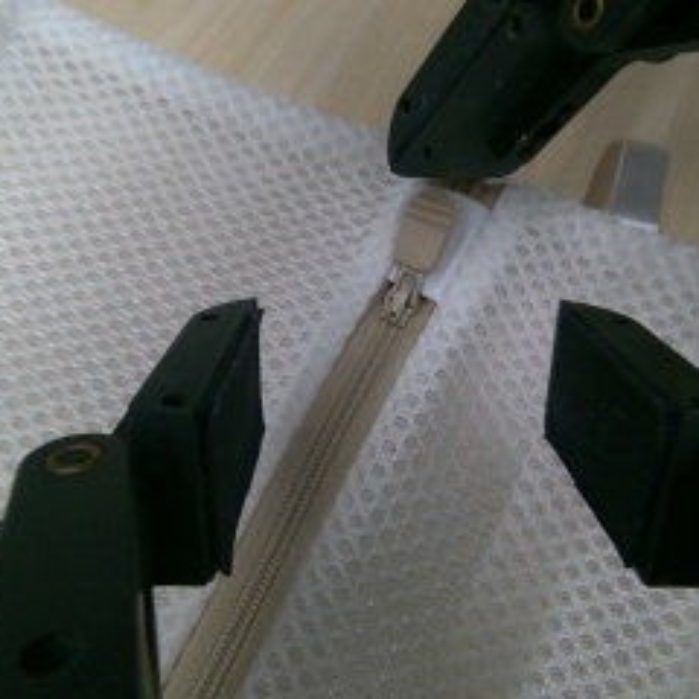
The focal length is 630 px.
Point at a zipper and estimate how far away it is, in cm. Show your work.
Pixel: (310, 473)
Endpoints: (303, 424), (357, 453)
Apparent span = √((357 − 303)² + (453 − 424)²) = 61 px
Physical span ≈ 1.2 cm
Depth = focal length × physical span ÷ apparent span = 630 × 1.2 ÷ 61 = 12.4 cm
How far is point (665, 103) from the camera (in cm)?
16.1
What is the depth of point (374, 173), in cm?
14.8
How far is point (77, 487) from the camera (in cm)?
6.3
